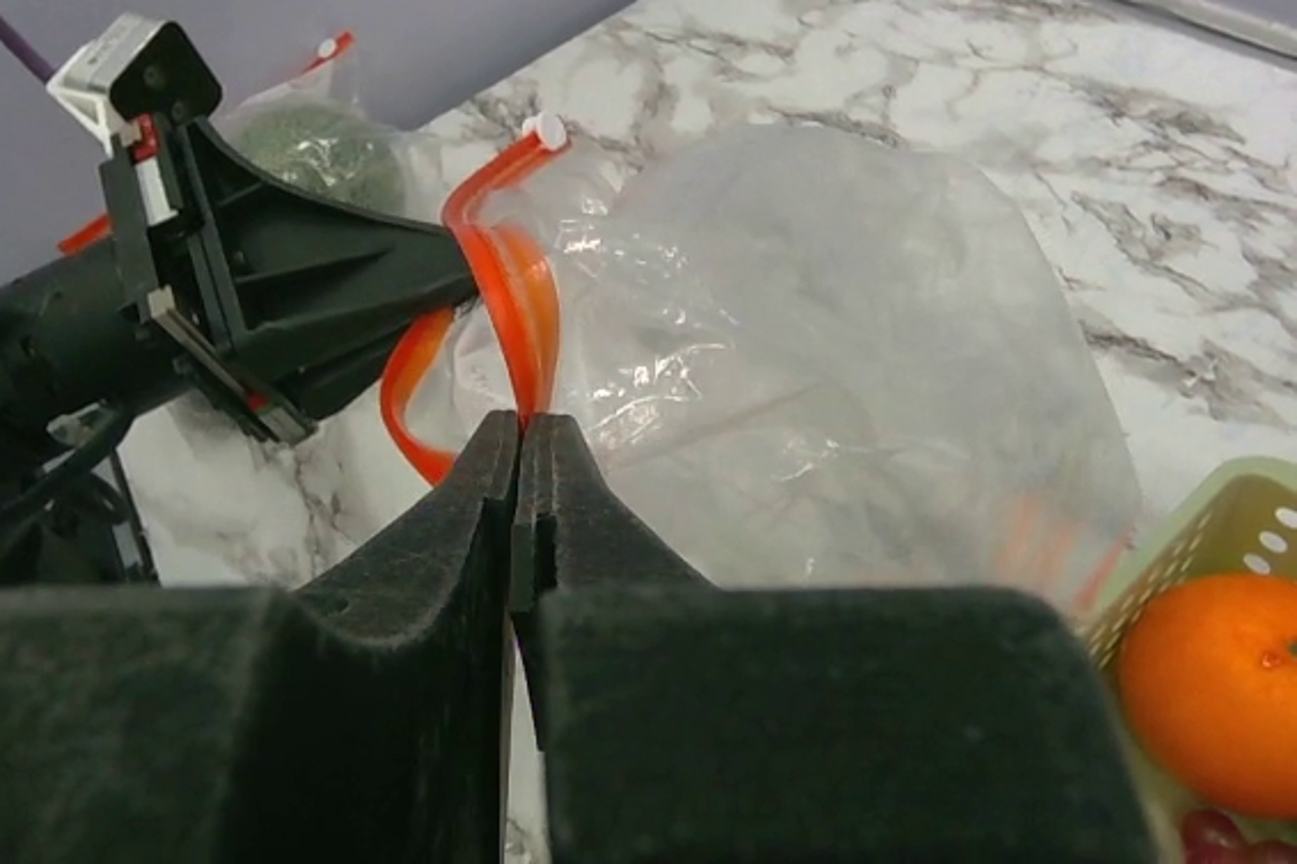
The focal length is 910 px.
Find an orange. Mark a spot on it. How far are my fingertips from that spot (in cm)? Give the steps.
Where the fingertips would meet: at (526, 429), depth ~ 14.9 cm
Orange: at (1208, 663), depth ~ 27.9 cm
Forward = object depth - fingertip depth = 27.9 - 14.9 = 13.0 cm
Right of the fingertips ~ 20.7 cm
Down from the fingertips ~ 9.0 cm
Total distance = sqrt(forward**2 + right**2 + down**2) = sqrt(13.0**2 + 20.7**2 + 9.0**2) = 26.0 cm
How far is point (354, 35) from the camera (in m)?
0.69
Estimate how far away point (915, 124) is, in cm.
58.0
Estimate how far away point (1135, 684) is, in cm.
30.0
